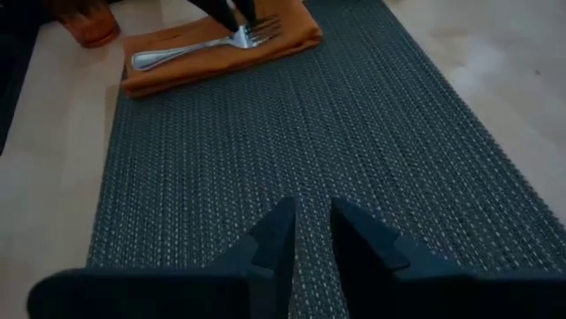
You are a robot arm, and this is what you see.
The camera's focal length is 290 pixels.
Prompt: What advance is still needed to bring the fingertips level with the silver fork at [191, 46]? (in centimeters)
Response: approximately 30.1 cm

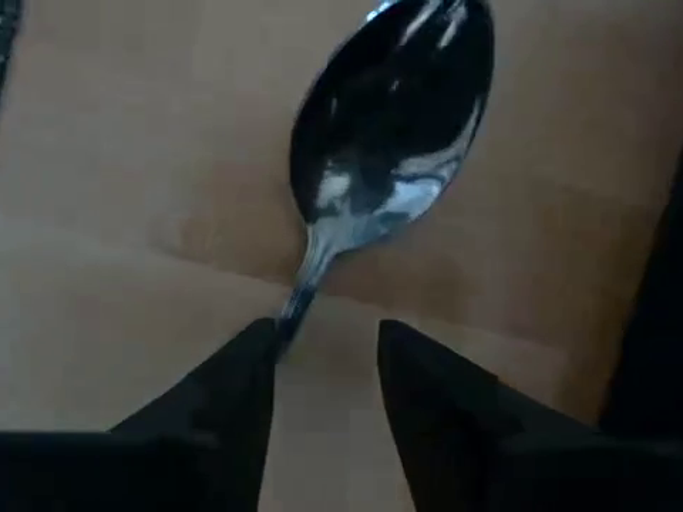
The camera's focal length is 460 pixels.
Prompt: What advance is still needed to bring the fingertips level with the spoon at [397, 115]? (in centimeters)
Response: approximately 1.9 cm

